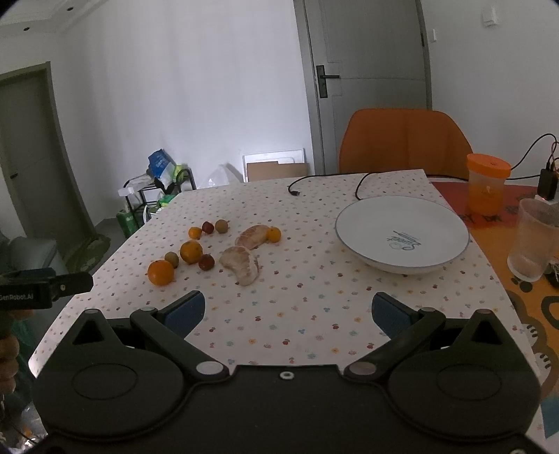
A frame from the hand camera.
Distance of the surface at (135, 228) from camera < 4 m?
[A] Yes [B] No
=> A
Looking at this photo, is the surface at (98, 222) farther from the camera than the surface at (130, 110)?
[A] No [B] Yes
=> B
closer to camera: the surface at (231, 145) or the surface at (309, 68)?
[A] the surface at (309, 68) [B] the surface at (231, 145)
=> A
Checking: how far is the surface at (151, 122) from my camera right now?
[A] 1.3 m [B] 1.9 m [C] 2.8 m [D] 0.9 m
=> B
